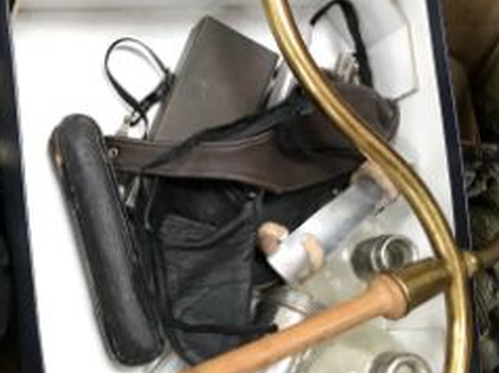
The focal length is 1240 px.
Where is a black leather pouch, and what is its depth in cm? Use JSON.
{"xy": [105, 242], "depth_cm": 66.0}
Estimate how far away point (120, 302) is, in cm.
65.9
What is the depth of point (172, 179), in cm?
68.3
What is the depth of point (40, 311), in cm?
67.7
